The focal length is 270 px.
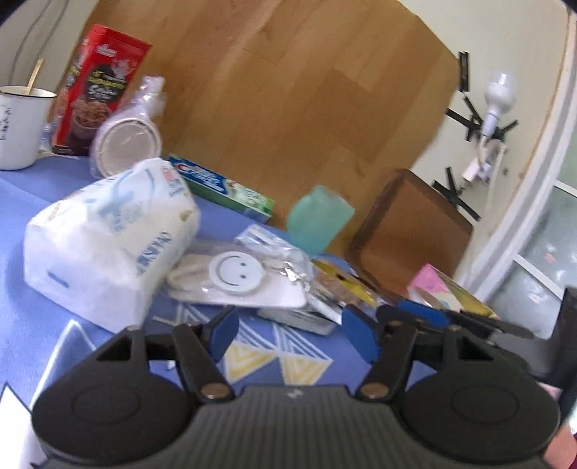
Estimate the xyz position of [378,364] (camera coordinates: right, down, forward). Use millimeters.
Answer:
(25, 34, 72)

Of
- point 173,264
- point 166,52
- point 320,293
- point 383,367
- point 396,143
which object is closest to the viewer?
point 383,367

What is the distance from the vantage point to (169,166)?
195 millimetres

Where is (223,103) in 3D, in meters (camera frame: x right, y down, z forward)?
(-0.125, -0.251, 0.408)

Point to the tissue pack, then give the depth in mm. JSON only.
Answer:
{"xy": [112, 235], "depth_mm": 118}

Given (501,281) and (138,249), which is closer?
(138,249)

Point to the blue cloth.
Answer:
(36,191)

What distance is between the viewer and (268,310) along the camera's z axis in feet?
0.72

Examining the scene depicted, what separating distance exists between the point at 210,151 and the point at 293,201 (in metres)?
0.18

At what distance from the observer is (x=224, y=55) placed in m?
0.36

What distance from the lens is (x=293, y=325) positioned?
0.23m

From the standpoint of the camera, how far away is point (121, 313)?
122 millimetres

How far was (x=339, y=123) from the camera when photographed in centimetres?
45.9

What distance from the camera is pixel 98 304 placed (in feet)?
0.38

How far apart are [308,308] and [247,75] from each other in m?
0.40

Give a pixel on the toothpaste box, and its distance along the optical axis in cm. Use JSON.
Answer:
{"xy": [224, 188], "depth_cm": 41.5}

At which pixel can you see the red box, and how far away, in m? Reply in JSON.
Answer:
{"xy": [101, 87], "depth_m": 0.237}

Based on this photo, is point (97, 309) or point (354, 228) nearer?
point (97, 309)

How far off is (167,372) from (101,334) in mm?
46

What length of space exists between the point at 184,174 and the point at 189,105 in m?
0.14

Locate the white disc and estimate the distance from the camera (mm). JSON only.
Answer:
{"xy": [236, 271], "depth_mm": 212}

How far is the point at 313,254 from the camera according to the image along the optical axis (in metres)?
0.46
